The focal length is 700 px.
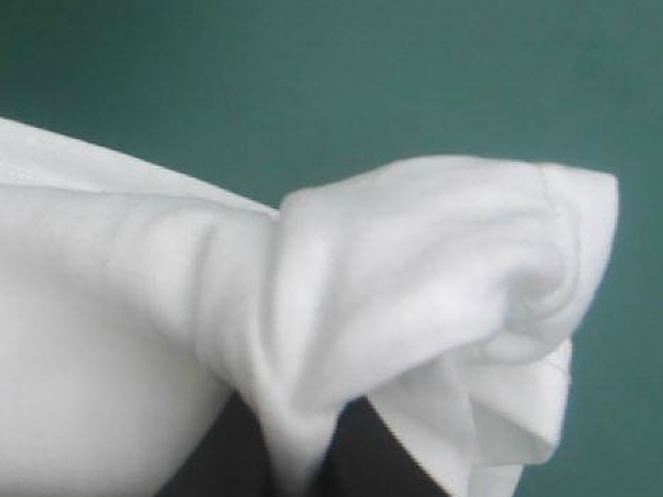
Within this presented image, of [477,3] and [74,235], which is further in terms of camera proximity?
[477,3]

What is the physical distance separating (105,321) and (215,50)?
7.8cm

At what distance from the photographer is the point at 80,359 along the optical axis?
5.58 inches

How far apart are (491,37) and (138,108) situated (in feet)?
0.31

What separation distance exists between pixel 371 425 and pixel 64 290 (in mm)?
75

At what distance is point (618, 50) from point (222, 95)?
104 mm

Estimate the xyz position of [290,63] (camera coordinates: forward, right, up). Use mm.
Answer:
(180, -11, 48)

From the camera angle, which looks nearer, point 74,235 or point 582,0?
point 74,235

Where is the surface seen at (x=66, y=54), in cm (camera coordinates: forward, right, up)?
(17.4, -6.7, 4.9)

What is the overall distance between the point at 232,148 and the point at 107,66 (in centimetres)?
3.8

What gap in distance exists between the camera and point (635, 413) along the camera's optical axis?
7.29 inches

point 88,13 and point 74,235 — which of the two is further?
point 88,13

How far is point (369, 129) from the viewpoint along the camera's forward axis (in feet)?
0.59

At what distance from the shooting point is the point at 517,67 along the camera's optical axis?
0.613 feet

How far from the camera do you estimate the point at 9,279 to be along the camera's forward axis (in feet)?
0.47

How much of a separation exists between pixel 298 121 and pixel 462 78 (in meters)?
0.04

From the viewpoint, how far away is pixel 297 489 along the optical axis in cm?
10.0

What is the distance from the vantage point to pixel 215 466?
8.7cm

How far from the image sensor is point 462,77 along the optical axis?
18.5 centimetres

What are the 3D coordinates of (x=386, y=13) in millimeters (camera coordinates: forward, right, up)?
(184, 14, 61)

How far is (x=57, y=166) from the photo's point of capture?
15.4 cm
